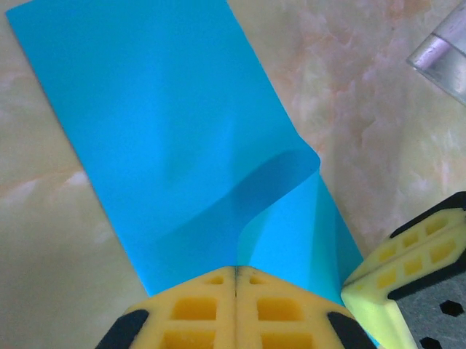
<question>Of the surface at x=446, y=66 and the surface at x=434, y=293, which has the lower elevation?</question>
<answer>The surface at x=434, y=293</answer>
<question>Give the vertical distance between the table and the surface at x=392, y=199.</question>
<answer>Around 0.0 cm</answer>
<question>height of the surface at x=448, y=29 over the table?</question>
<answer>Around 8.0 cm</answer>
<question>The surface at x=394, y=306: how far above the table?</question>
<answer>Around 3.9 cm</answer>
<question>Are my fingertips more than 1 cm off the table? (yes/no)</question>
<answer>Yes</answer>
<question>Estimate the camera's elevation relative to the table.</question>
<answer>Around 11.3 cm</answer>
